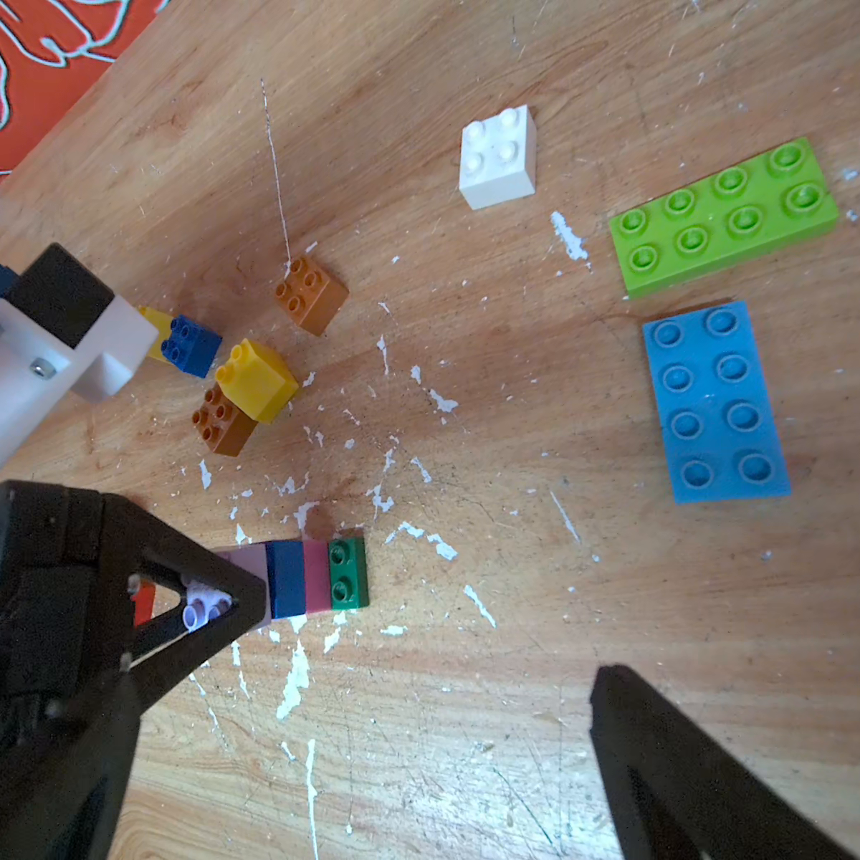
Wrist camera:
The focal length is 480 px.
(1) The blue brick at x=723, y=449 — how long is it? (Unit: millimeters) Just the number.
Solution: 64
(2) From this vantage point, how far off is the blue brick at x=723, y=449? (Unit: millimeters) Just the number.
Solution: 166
